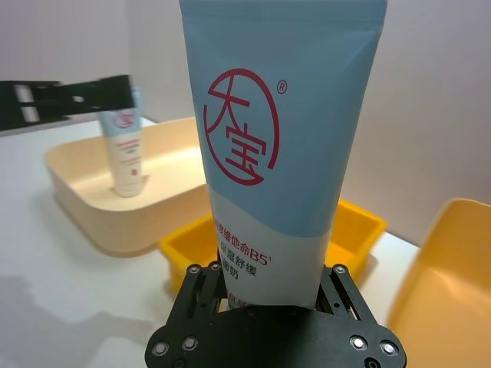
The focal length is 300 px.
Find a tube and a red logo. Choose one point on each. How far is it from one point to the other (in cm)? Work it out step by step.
Tube: pixel (120, 126), depth ≈ 45.9 cm
Red logo: pixel (241, 165), depth ≈ 9.5 cm
Gap in the image plane ≈ 20.9 cm
Depth gap = 45.9 - 9.5 = 36.4 cm
Distance = √(gap in the image plane² + depth gap²) = √(20.9² + 36.4²) = 42.0 cm
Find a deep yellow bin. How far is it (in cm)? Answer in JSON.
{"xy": [357, 228], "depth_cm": 41.7}
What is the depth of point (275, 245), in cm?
10.3
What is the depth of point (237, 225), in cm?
10.8
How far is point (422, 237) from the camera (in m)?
0.468
